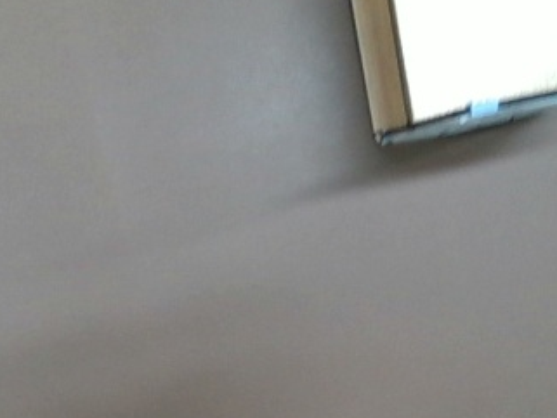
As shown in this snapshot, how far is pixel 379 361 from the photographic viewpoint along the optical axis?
64.9cm

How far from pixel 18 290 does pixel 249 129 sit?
10.74 inches

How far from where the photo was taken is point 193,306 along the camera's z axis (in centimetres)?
64.0

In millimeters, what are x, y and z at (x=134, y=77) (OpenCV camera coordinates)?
(-135, -122, 630)

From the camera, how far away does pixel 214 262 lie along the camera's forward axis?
0.64m

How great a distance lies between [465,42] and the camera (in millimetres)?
483

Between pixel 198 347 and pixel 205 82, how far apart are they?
0.25m

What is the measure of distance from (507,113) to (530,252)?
264 millimetres

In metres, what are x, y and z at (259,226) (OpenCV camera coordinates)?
(-0.019, 0.017, 0.640)

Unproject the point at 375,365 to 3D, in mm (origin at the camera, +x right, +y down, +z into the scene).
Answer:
(94, 153, 649)

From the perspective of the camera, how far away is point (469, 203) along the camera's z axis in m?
0.65

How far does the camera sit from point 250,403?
645 mm

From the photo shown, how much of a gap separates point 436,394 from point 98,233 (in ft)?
1.20

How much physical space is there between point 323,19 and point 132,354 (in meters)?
0.36

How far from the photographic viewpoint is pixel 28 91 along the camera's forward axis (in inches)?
24.68

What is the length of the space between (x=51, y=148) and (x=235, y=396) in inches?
11.75

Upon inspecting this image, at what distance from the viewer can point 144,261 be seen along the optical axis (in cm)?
63.6

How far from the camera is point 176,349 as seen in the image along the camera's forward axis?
0.64 meters
